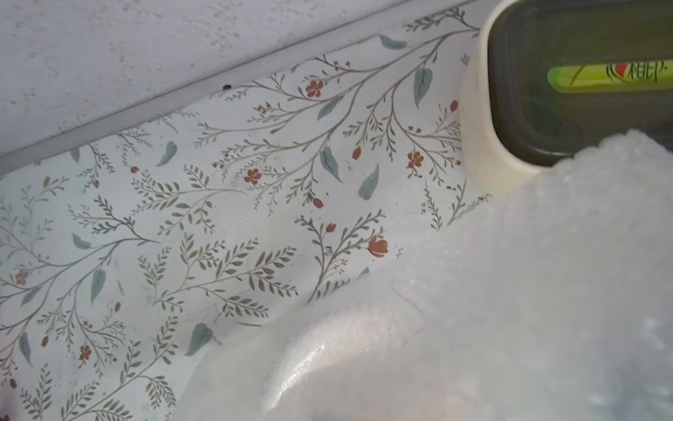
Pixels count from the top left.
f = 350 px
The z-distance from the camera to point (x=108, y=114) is 36 centimetres.
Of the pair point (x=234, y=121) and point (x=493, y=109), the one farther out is point (x=234, y=121).
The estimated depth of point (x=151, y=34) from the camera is 30 centimetres.
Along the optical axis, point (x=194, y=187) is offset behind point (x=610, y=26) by 10 centimetres.
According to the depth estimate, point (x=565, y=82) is 23 centimetres from the camera.
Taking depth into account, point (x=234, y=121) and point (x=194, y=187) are 7 centimetres apart.
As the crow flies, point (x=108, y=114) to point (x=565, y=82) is 39 centimetres.
